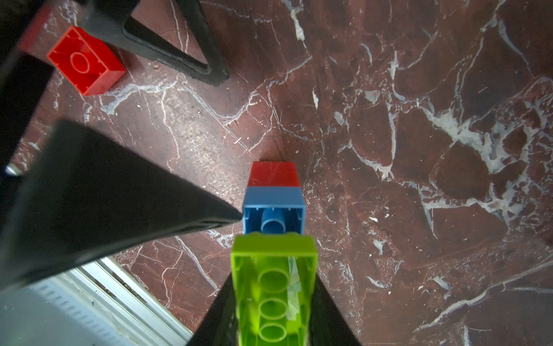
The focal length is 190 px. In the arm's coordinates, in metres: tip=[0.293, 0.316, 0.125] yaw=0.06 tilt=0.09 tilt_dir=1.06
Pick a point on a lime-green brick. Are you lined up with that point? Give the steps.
Lime-green brick: pixel (273, 287)
Going straight down, the gripper lands at: (273, 280)
Offset right in the image: about 0.000 m
Offset up in the image: about 0.013 m, after correcting for the viewing angle (in raw pixels, the point is below the landing spot)
Image right, in the arm's axes = (cos(yaw), sin(yaw)) = (cos(0.06), sin(0.06)) = (0.998, 0.060)
Image up, in the arm's axes = (-sin(yaw), cos(yaw)) = (-0.060, 0.998)
Move = offset right * image right + offset up * image up = 0.000 * (0.998, 0.060) + 0.013 * (-0.060, 0.998) = (-0.001, 0.013) m
Goal = tip + move = (0.293, 0.316) + (-0.001, 0.013) = (0.292, 0.329) m
Length of the move = sqrt((-0.001)^2 + 0.013^2) = 0.013 m
Lined up (within 0.02 m)? 0.013 < 0.02, so yes
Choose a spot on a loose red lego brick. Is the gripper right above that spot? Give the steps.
Loose red lego brick: pixel (86, 61)
Going straight down, the gripper lands at: (273, 280)
Offset right in the image: about -0.134 m
Offset up in the image: about 0.098 m
Image right, in the arm's axes = (cos(yaw), sin(yaw)) = (cos(0.06), sin(0.06)) = (0.998, 0.060)
Image up, in the arm's axes = (-sin(yaw), cos(yaw)) = (-0.060, 0.998)
Move = offset right * image right + offset up * image up = -0.134 * (0.998, 0.060) + 0.098 * (-0.060, 0.998) = (-0.140, 0.090) m
Goal = tip + move = (0.293, 0.316) + (-0.140, 0.090) = (0.153, 0.406) m
Length of the move = sqrt((-0.140)^2 + 0.090^2) = 0.166 m
Lined up (within 0.02 m)? 0.166 >= 0.02, so no
